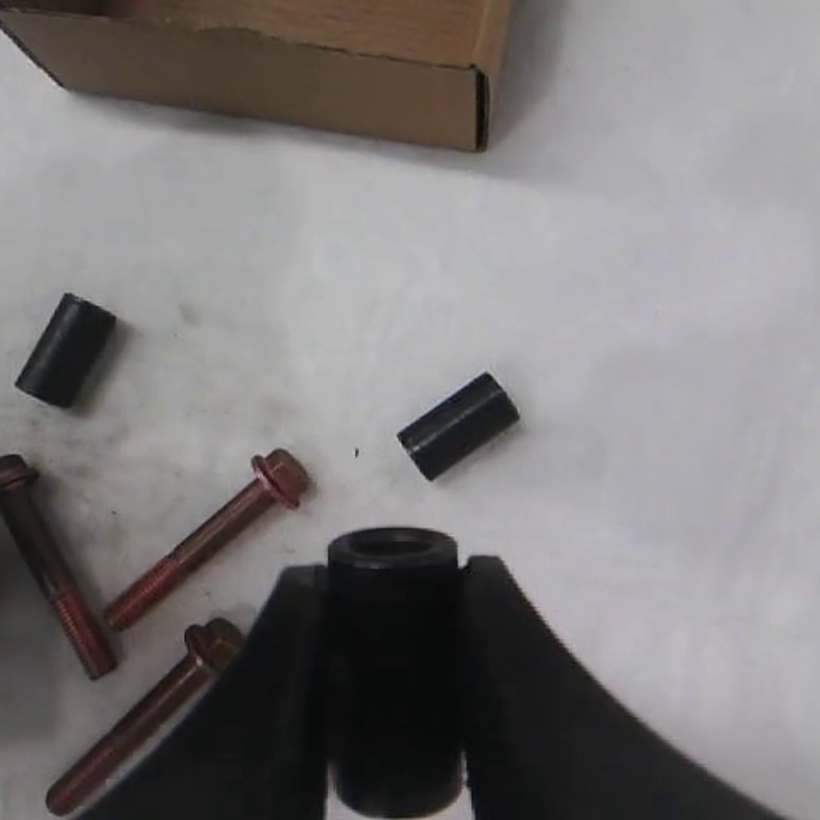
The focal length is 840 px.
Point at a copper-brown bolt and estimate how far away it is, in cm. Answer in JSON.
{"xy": [282, 479], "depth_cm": 24.5}
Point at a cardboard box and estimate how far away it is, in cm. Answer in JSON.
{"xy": [392, 69], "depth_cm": 22.2}
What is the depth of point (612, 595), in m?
0.23
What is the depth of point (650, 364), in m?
0.24
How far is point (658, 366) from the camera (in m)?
0.24
